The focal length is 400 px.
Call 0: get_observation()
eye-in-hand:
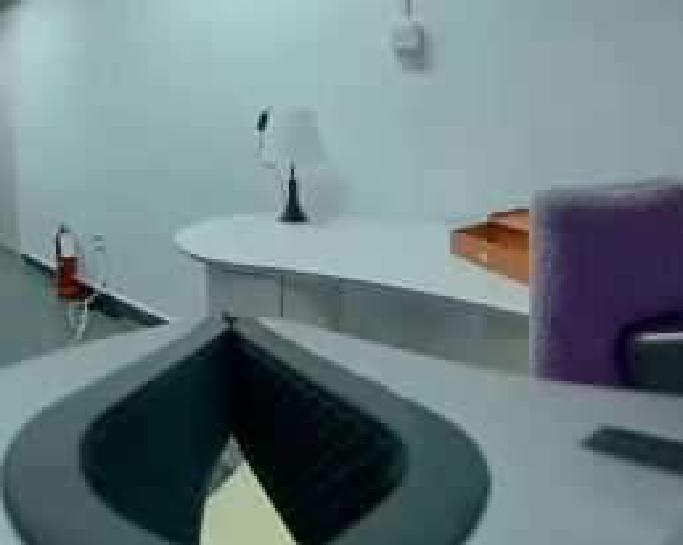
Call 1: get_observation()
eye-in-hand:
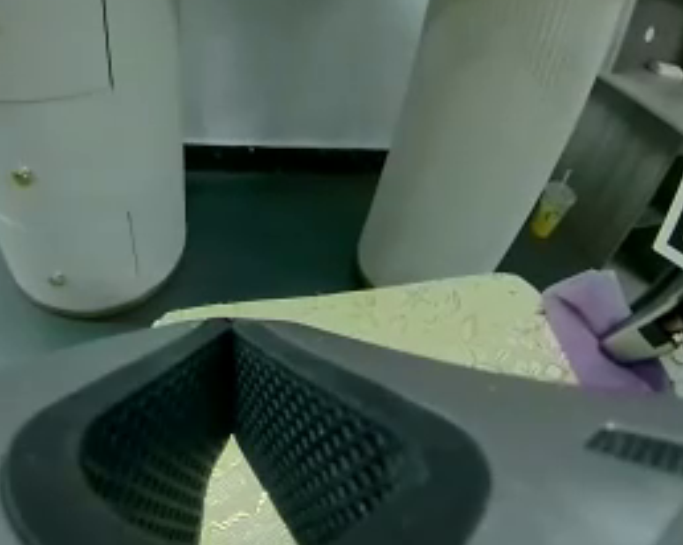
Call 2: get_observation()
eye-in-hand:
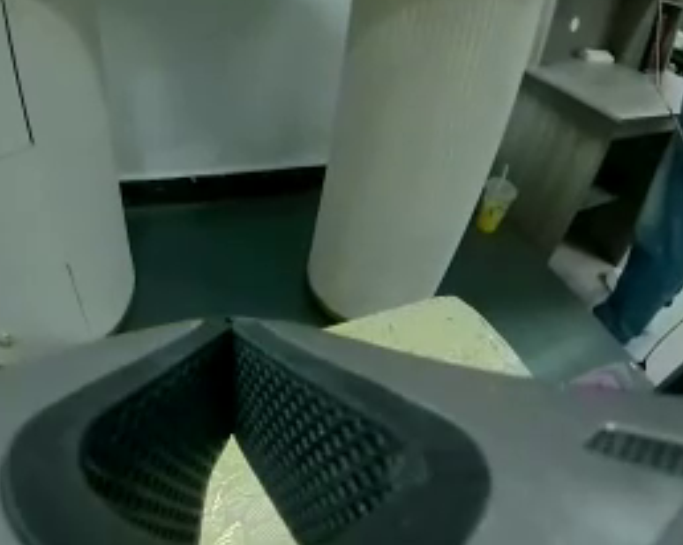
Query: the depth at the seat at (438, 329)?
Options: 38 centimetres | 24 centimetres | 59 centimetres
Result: 38 centimetres
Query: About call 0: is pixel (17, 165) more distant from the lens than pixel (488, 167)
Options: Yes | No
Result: Yes
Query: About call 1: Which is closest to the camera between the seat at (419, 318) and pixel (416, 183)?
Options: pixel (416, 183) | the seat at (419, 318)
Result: the seat at (419, 318)
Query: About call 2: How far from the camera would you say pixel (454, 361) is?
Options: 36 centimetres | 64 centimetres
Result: 36 centimetres
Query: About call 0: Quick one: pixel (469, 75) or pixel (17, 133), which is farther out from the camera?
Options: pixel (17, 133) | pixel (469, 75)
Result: pixel (17, 133)
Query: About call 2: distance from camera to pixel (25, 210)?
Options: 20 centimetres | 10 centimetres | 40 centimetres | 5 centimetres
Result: 40 centimetres
